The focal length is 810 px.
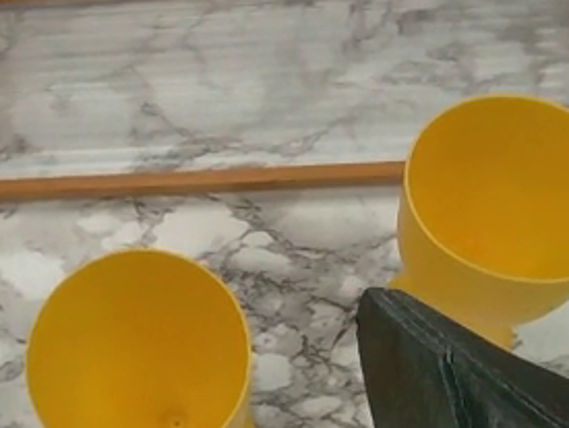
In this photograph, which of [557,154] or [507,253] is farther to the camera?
[507,253]

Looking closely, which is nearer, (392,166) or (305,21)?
(392,166)

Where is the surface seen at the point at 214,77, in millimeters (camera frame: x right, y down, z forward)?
(-48, -92, 545)

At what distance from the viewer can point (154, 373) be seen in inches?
14.60

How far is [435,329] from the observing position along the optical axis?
124 mm

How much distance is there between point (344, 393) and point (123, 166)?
19.6 centimetres

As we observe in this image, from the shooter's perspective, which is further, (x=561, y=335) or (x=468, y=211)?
(x=561, y=335)

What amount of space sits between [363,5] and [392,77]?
0.063 metres

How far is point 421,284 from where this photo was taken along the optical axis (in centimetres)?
35.5

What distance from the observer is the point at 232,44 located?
55.8 cm

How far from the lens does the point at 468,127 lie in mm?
348

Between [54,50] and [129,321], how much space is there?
0.937 ft

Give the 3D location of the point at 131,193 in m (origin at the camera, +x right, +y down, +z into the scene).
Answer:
(-0.094, -0.013, 0.492)

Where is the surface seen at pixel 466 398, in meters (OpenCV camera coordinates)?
(0.022, 0.023, 0.105)

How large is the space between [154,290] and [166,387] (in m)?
0.076

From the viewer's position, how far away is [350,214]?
50.0 cm

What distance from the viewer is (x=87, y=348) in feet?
1.071

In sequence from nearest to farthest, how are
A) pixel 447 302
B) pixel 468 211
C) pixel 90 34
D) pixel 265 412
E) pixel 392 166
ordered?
pixel 447 302
pixel 468 211
pixel 265 412
pixel 392 166
pixel 90 34

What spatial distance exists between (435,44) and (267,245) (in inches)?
7.23

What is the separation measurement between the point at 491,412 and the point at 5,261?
1.412 feet

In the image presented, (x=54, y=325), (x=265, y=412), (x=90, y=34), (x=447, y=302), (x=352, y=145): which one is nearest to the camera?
(x=54, y=325)

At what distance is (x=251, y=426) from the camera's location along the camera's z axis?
16.90 inches

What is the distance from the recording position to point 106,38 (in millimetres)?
559
